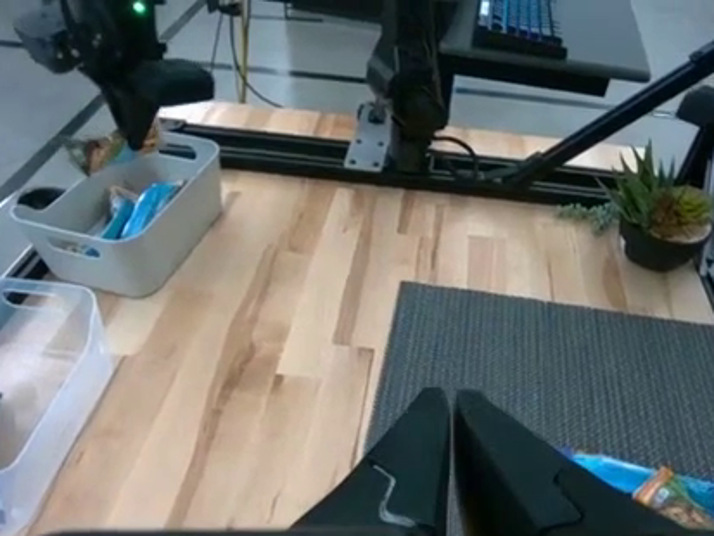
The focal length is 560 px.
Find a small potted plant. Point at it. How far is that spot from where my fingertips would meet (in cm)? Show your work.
Where the fingertips would meet: at (450, 413), depth ≈ 11.0 cm
Small potted plant: at (661, 211), depth ≈ 61.6 cm
Forward = object depth − fingertip depth = 61.6 − 11.0 = 50.6 cm
Right of the fingertips ≈ 28.0 cm
Down from the fingertips ≈ -13.3 cm
Total distance = √(forward² + right² + down²) = √(50.6² + 28.0² + (-13.3)²) = 59.3 cm
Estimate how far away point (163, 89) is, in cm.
47.1
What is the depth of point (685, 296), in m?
0.627
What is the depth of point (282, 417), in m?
0.486
